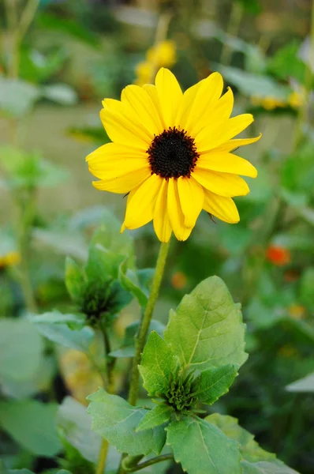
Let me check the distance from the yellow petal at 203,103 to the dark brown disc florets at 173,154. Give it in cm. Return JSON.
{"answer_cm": 2.3}
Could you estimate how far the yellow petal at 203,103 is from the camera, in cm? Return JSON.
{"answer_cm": 31.5}
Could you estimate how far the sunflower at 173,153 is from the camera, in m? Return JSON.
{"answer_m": 0.315}
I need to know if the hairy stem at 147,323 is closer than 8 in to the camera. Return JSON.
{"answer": false}
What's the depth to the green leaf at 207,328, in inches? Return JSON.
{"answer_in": 13.5}
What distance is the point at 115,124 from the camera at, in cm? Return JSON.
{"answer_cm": 31.5}
